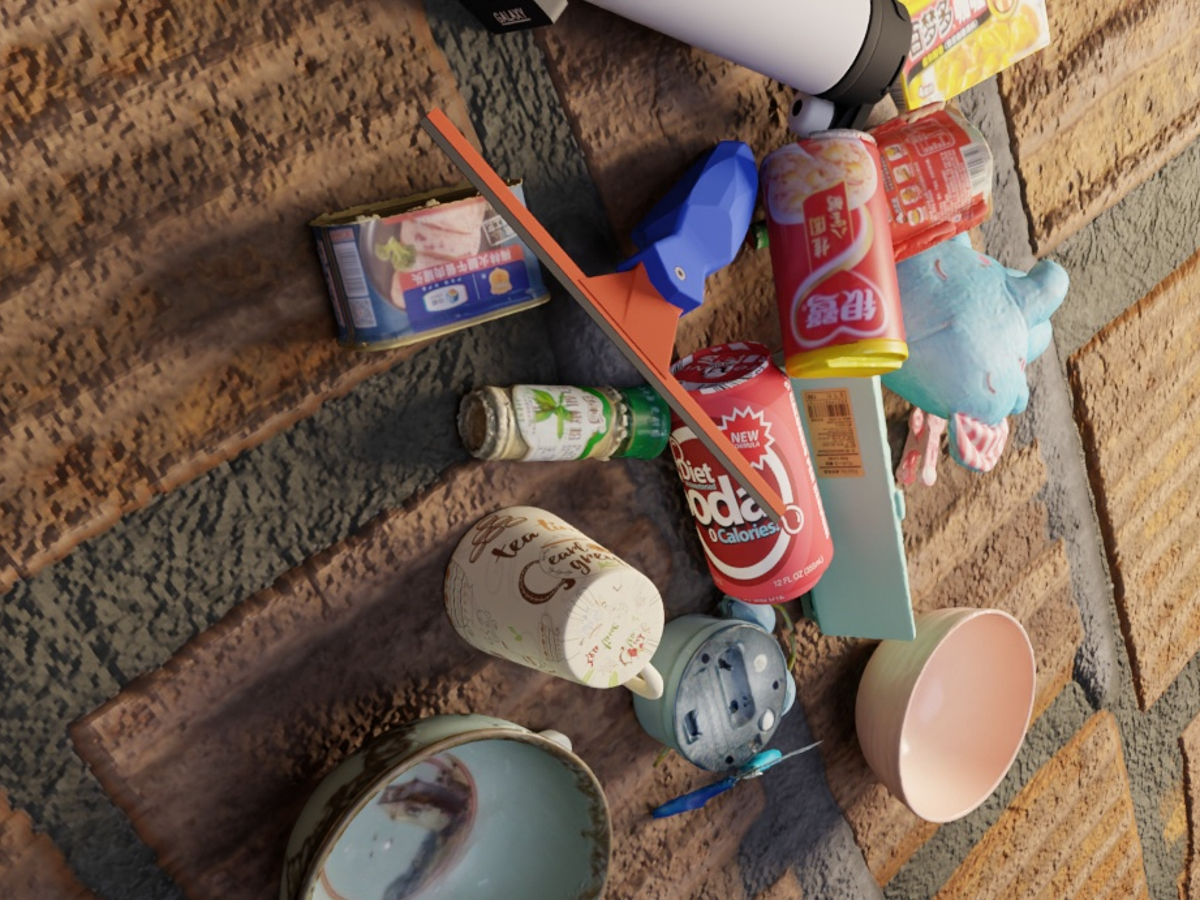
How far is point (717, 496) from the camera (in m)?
0.65
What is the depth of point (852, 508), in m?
0.70
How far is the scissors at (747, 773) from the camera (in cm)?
71.7
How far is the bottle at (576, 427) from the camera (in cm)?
62.1
